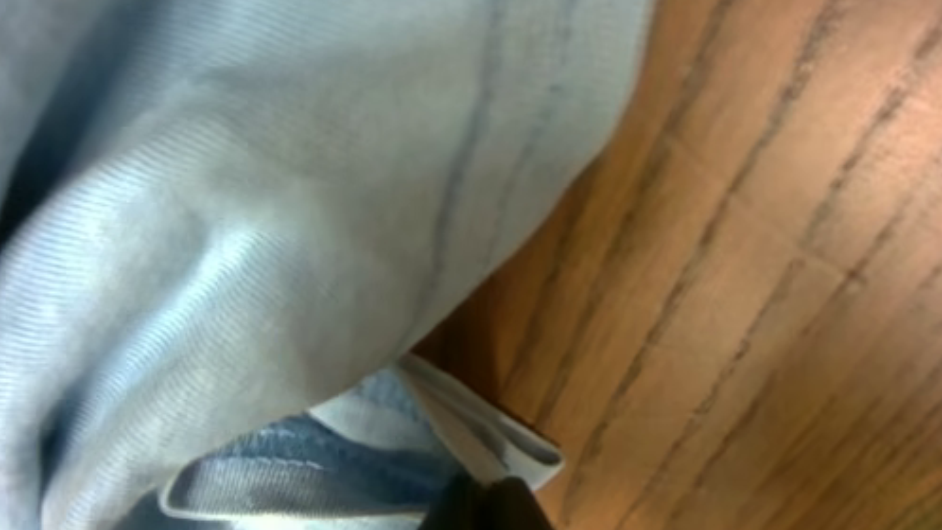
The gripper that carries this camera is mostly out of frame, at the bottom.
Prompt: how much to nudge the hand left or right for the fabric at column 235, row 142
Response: Left 1.0 in.

